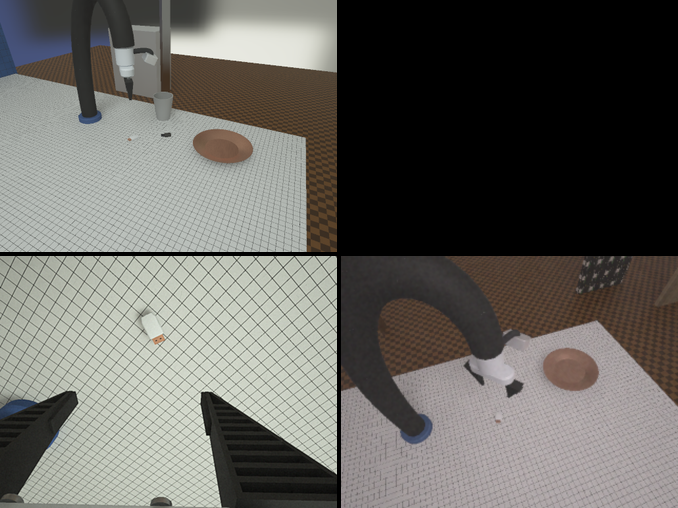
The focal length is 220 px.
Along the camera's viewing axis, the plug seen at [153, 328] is 262 mm out.
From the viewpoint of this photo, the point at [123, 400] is 321 mm away.
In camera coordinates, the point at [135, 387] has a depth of 310 mm.
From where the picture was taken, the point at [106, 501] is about 424 mm away.
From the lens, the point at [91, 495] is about 418 mm away.
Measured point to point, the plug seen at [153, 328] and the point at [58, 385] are 163 mm apart.
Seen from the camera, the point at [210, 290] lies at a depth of 251 mm.
